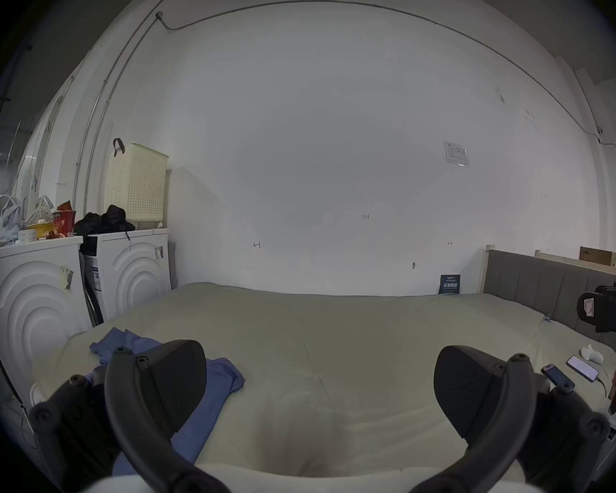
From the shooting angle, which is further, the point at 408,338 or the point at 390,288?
the point at 390,288

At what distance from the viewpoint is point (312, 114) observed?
112.6 cm

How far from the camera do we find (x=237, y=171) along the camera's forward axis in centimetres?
118.8

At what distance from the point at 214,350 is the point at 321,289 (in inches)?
30.50

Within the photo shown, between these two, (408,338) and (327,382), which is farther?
(408,338)

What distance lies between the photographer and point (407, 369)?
46.0 cm

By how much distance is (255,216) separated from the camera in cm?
120.3

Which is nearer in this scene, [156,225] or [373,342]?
[373,342]

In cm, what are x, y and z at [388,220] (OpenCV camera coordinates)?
(48.3, -15.6, 115.5)

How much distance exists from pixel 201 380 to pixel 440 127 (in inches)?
65.20

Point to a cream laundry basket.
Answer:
(137,185)

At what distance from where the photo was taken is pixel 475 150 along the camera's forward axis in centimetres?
106.3

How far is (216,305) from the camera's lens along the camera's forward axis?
2.916 ft

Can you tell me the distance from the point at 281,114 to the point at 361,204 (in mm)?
781

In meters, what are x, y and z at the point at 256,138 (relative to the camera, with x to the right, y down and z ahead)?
(-0.334, -0.685, 1.161)

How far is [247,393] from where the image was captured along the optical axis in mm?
376

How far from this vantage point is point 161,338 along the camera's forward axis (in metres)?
0.527

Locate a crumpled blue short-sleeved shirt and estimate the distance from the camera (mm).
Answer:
[215,387], 366 mm

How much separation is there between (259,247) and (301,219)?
1.006 feet
